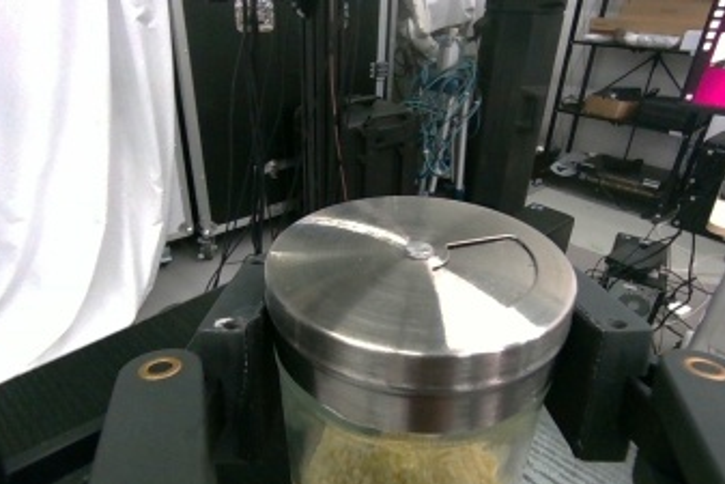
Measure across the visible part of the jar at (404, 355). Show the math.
True size ≈ 4.3 cm
Edge pixels: (277, 357), (555, 353)
Size in the image = sqrt((555 - 277)^2 + (357 - 353)^2) = 278 px
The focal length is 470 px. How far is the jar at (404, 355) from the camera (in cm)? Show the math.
Depth = focal length * true size / size in the image = 470 * 4.3 / 278 = 7.3 cm
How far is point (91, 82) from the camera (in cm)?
136.0
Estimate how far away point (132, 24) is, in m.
1.375
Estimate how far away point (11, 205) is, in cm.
136.7
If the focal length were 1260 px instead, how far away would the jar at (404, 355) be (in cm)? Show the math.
Depth = focal length * true size / size in the image = 1260 * 4.3 / 278 = 19.5 cm
